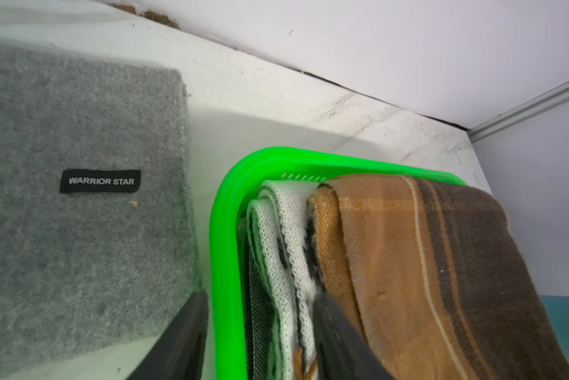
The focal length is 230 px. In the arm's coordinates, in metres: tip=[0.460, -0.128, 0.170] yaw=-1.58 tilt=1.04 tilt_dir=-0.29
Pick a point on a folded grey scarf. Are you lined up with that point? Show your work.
Folded grey scarf: pixel (62, 185)
Going straight down, the gripper lands at: (223, 307)
Gap right in the image ≈ -0.113 m
Gap up in the image ≈ 0.072 m
Image right, in the arm's axes = (cos(yaw), sin(yaw)) = (cos(-1.58), sin(-1.58)) = (-0.009, -1.000)
Image up, in the arm's axes = (-sin(yaw), cos(yaw)) = (1.000, -0.009)
Move = gap right × image right + gap up × image up = -0.113 × (-0.009, -1.000) + 0.072 × (1.000, -0.009) = (0.073, 0.112) m
Target = tip + move = (0.460, -0.128) + (0.073, 0.112) = (0.533, -0.016) m
Distance to move = √(0.073² + 0.112²) = 0.134 m
Lined up (within 0.02 m)? 0.134 ≥ 0.02, so no
